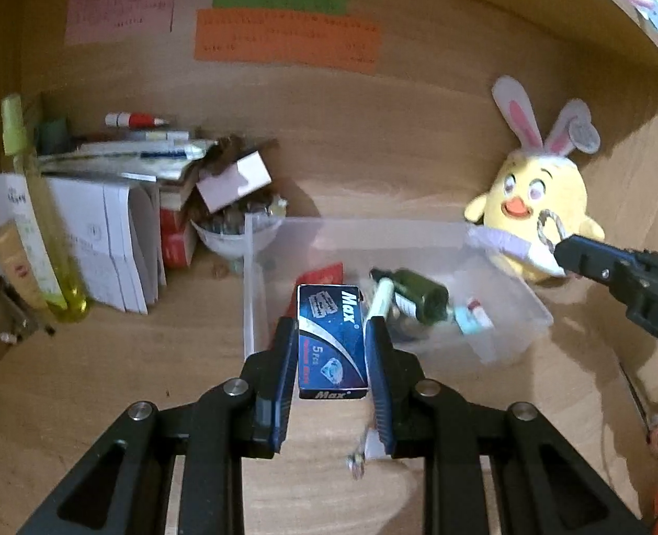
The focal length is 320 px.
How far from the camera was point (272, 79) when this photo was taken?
12.37 inches

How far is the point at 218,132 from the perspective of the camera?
0.34 meters

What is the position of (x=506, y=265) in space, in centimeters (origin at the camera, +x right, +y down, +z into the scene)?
(18.4, 0.0, 30.1)

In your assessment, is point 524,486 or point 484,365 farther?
point 484,365

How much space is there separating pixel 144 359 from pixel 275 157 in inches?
10.67

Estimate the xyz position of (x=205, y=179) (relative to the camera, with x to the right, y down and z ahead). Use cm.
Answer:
(-12.4, -8.7, 29.9)

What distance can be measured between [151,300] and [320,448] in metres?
0.21

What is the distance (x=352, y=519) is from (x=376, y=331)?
0.16 m

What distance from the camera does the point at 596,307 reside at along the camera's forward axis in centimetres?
35.1

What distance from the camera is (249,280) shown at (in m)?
0.23

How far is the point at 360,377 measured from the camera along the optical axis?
4.67 inches

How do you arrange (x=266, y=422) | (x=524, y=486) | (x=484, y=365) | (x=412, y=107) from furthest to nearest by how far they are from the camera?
(x=412, y=107) → (x=484, y=365) → (x=266, y=422) → (x=524, y=486)

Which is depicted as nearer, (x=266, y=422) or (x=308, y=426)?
(x=266, y=422)

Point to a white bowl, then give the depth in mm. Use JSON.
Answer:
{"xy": [229, 241], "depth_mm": 312}

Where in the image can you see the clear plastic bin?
(249, 304)

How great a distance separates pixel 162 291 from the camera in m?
0.31

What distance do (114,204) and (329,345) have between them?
0.20 m

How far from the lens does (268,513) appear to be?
16.6 centimetres

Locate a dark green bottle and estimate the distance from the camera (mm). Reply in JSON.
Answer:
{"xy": [420, 294], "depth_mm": 281}

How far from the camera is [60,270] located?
8.74 inches

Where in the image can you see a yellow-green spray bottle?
(34, 222)
